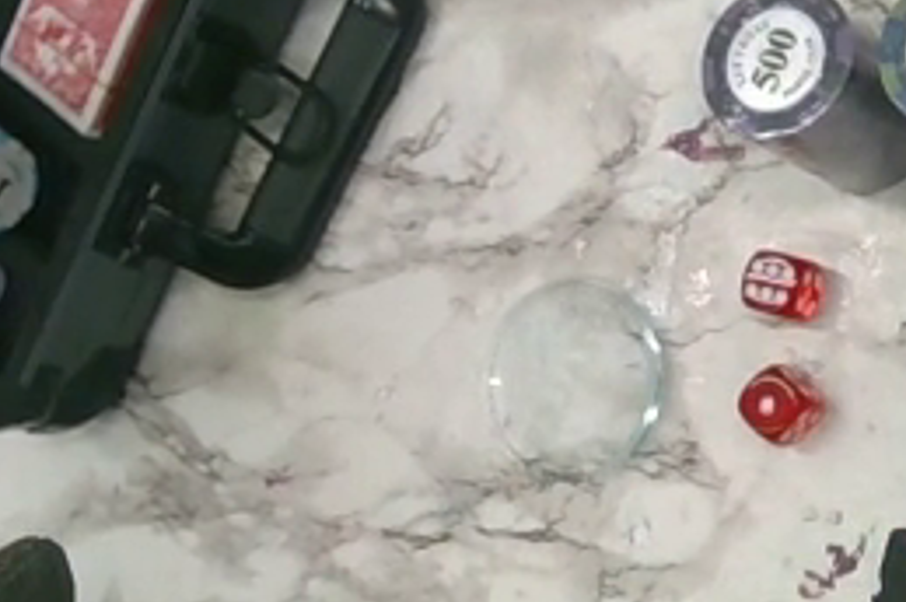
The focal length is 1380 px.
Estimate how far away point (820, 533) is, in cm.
39.2
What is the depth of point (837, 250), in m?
0.395
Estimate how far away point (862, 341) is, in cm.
38.9
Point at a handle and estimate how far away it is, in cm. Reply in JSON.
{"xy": [257, 253], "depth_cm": 49.9}
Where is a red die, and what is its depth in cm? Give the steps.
Pixel: (785, 288)
Edges: (742, 278), (828, 295)
Size in the image = sqrt((828 - 742)^2 + (295 - 278)^2) = 88 px
True size ≈ 2.5 cm
Distance = focal length * true size / size in the image = 1380 * 2.5 / 88 = 39.2 cm
